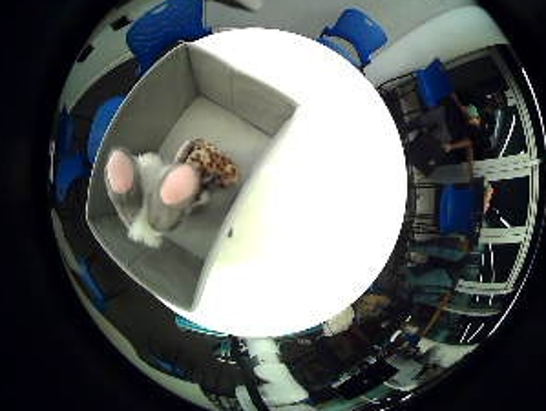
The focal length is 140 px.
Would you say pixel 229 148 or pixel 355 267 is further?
pixel 355 267

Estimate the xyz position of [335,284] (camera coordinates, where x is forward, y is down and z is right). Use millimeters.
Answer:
(391, 262, 185)

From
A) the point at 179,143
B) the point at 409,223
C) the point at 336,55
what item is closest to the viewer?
the point at 179,143

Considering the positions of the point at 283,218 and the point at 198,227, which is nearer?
the point at 198,227

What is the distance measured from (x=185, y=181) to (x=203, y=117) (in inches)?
7.79

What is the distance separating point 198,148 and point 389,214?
2.063 ft

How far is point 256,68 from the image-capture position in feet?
0.85

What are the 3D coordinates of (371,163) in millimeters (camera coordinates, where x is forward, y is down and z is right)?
(369, -130, 329)

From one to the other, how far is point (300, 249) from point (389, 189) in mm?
408

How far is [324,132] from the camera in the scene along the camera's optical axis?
1.060 ft

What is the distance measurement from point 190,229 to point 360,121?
58.0cm

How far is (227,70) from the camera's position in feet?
0.44

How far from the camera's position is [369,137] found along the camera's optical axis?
35.8 cm

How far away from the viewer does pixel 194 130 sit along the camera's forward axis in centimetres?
25.1

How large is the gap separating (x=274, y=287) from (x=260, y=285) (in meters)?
0.04

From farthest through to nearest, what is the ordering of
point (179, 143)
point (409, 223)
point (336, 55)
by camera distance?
point (409, 223) → point (336, 55) → point (179, 143)

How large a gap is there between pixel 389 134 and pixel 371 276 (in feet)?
1.95

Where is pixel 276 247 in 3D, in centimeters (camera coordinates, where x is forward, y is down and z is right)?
(33.4, 10.2, 0.7)

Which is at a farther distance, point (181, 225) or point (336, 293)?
point (336, 293)

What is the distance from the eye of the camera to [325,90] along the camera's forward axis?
30.7cm

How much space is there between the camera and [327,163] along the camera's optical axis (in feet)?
1.10

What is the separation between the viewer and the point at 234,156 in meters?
0.28

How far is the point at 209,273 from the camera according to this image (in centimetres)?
15.1
